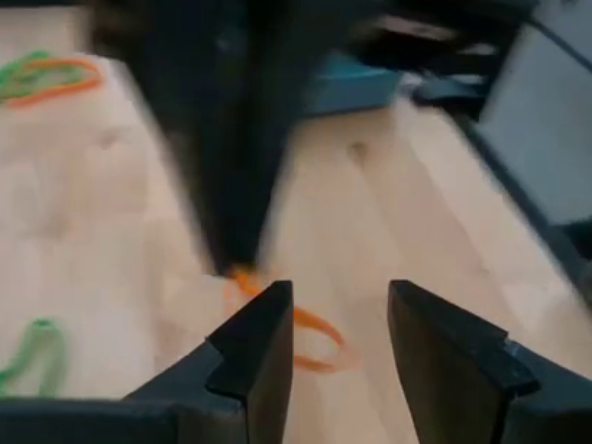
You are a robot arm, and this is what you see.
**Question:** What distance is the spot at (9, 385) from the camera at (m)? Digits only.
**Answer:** 0.204

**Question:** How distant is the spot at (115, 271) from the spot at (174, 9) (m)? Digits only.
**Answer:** 0.180

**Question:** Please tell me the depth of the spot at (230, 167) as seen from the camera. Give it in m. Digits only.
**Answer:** 0.118

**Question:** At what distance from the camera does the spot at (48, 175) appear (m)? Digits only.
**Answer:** 0.295

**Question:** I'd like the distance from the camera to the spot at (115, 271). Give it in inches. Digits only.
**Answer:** 9.8

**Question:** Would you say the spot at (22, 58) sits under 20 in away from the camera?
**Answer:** yes

